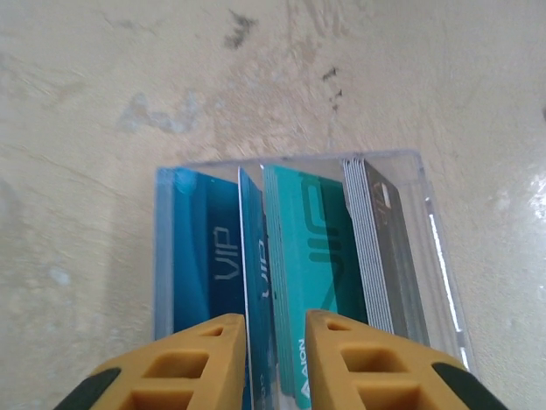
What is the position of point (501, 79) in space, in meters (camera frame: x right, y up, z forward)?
(0.134, 0.074, 0.199)

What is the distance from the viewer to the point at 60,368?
0.187 m

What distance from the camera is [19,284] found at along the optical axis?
8.09 inches

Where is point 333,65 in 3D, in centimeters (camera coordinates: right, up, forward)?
(3.9, 9.0, 21.8)

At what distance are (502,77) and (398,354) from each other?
201 mm

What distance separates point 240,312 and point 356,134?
0.127 m

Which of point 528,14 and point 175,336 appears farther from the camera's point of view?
point 528,14

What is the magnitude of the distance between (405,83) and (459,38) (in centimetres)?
4.7

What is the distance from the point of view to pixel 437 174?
7.40 inches

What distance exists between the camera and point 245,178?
0.467 feet

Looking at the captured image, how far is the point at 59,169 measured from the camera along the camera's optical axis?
226 millimetres

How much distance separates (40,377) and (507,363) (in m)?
0.241

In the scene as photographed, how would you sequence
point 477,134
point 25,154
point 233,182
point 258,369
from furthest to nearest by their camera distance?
point 25,154, point 477,134, point 233,182, point 258,369

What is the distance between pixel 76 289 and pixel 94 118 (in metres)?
0.115

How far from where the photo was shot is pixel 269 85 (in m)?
0.221

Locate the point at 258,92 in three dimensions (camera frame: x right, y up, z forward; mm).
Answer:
(-9, 73, 220)

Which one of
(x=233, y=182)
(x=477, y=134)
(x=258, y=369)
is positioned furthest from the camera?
(x=477, y=134)

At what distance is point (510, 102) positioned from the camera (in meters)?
0.194

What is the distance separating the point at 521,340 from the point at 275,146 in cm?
15.9

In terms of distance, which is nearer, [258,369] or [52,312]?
[258,369]

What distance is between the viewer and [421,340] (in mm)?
160

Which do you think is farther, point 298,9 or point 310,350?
point 298,9

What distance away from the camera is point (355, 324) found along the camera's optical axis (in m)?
0.080
